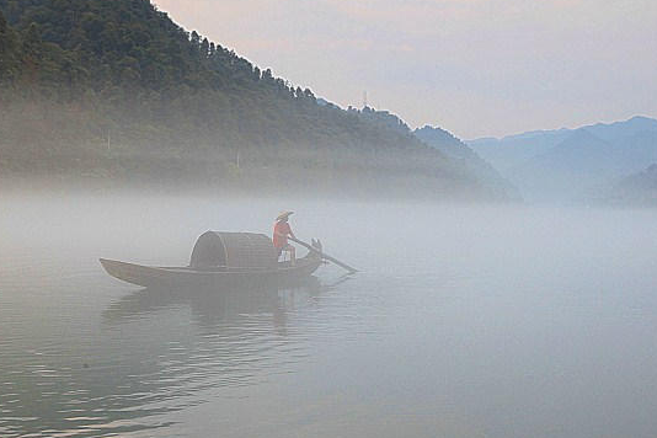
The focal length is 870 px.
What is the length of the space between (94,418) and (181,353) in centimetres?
728

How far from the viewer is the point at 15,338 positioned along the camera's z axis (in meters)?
25.4

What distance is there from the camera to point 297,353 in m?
24.2

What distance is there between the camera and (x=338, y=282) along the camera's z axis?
45.7 meters

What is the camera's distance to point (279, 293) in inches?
1536

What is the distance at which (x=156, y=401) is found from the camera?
708 inches

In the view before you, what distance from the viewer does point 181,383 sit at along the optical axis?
1980 centimetres

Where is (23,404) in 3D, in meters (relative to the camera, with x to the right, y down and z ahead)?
(-6.21, 3.78, 17.35)

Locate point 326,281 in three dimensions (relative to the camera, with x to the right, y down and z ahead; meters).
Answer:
(-0.11, 3.30, 45.95)

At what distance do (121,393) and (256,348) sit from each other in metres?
6.70

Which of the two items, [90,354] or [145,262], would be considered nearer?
[90,354]

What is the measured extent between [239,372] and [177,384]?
2071mm

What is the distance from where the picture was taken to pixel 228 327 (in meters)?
28.5

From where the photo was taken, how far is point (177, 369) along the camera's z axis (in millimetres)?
21399

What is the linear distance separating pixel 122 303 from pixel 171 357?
11438 mm

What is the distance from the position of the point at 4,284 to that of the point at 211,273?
1203cm

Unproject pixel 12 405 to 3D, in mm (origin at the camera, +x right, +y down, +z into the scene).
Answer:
(-6387, 3773, 17218)

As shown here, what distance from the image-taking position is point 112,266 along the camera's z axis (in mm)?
34645

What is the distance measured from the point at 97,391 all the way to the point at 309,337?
9549mm
